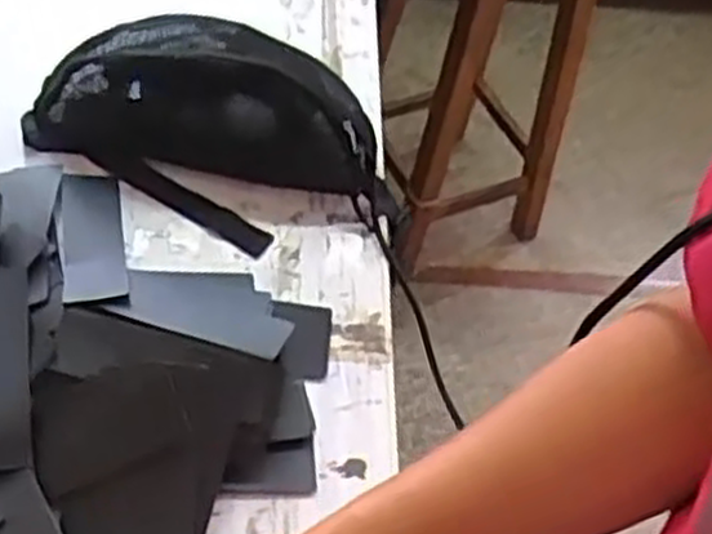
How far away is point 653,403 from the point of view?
1.503 ft

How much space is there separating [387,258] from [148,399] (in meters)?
0.249

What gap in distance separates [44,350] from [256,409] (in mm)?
152

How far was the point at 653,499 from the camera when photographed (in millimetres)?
461

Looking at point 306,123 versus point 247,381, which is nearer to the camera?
point 247,381

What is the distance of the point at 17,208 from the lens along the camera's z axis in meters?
0.756

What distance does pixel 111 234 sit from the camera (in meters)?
0.784

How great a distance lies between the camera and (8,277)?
0.700m

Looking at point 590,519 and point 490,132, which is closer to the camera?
point 590,519

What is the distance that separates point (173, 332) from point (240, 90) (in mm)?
220

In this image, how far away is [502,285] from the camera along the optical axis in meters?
1.827

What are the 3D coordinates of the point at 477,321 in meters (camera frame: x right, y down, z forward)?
(0.197, 0.091, 1.706)

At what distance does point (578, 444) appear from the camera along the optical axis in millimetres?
458

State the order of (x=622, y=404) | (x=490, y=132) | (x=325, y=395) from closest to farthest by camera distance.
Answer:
(x=622, y=404) → (x=325, y=395) → (x=490, y=132)

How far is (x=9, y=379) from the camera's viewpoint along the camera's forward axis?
0.655 m

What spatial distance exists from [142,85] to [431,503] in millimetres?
490

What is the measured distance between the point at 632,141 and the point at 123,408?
1576 mm

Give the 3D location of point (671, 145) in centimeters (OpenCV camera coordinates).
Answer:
(62.5, -24.6, 212.5)

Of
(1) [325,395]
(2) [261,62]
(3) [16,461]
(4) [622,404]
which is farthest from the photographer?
(2) [261,62]

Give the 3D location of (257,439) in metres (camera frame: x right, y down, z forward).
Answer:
(-0.068, 0.117, 0.676)

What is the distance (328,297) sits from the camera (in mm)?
776

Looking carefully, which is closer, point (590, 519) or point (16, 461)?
point (590, 519)

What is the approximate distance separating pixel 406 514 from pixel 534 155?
132.8cm
